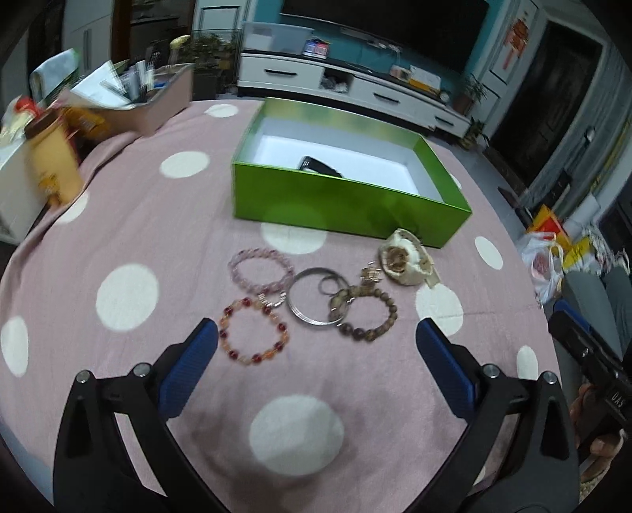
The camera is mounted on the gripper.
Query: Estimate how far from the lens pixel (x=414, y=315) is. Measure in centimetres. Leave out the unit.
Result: 23.5
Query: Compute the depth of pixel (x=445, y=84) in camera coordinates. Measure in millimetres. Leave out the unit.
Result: 1662
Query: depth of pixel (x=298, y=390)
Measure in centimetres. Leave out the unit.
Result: 16.9
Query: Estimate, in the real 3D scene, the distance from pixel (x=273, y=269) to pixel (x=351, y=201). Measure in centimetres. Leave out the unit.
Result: 10.2
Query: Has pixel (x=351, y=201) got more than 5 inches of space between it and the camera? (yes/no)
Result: yes
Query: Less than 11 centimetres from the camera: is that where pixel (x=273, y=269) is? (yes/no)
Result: no
